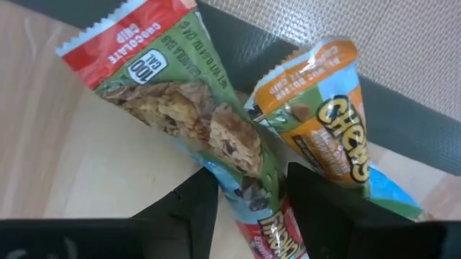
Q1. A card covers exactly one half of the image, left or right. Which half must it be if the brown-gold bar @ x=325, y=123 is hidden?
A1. right

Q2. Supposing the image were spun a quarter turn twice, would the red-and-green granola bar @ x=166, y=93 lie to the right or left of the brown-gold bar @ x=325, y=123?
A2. right

